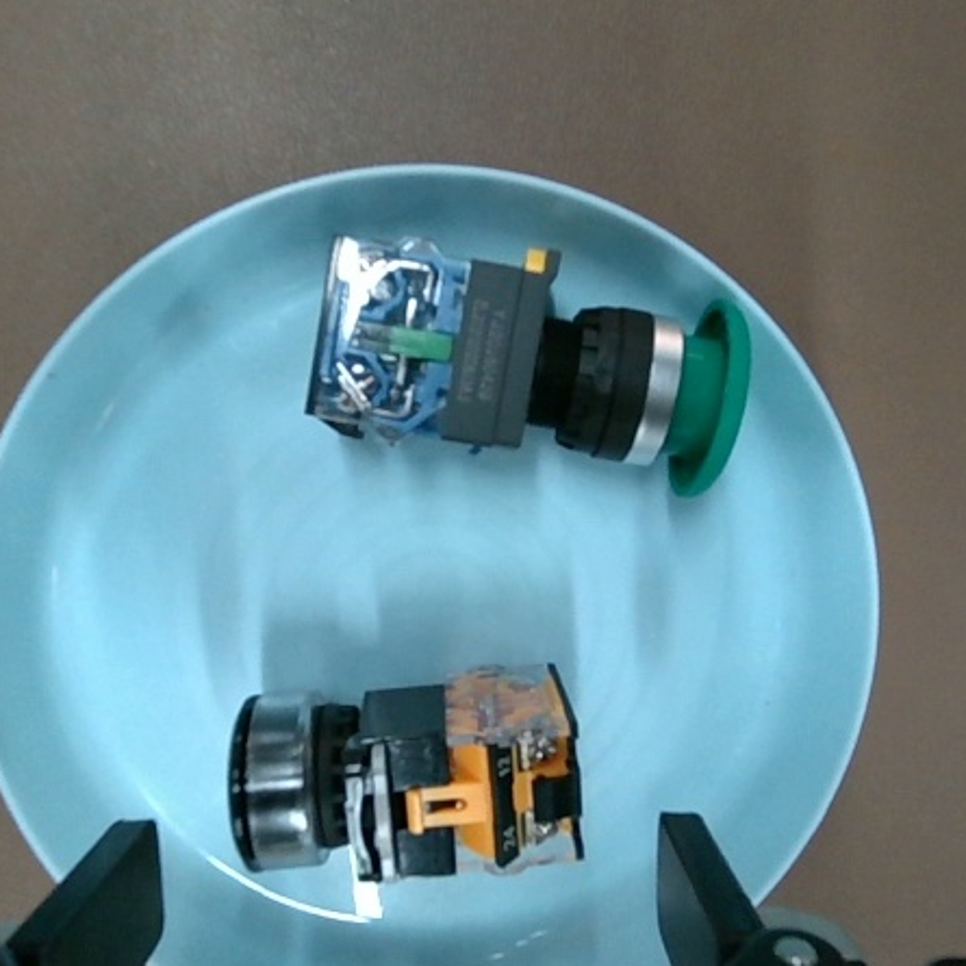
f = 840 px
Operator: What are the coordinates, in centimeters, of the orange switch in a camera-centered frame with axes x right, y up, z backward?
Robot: (-0.9, -4.9, -15.7)
